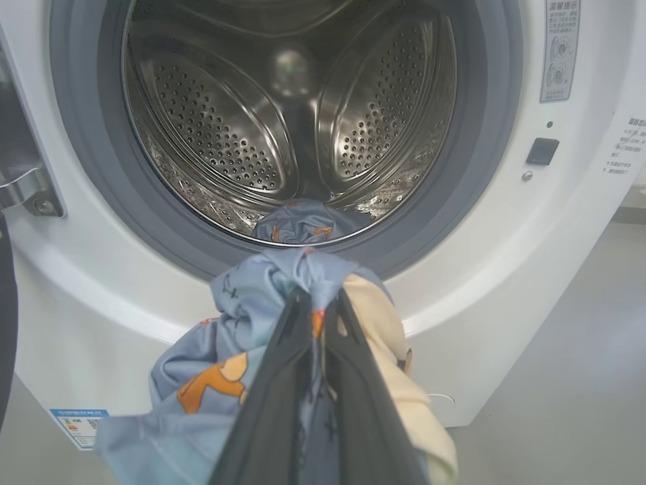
<question>distance from camera to the surface at [57, 99]?</question>
<answer>19.9 centimeters</answer>
<question>distance from camera to the surface at [237, 67]?</question>
<answer>43.2 centimeters</answer>
<question>distance from camera to the surface at [130, 219]?</question>
<answer>25.5 centimeters</answer>
<question>distance from camera to the surface at [270, 384]?</question>
<answer>6.5 centimeters</answer>
<question>distance from camera to the surface at [591, 231]?</question>
<answer>29.8 centimeters</answer>
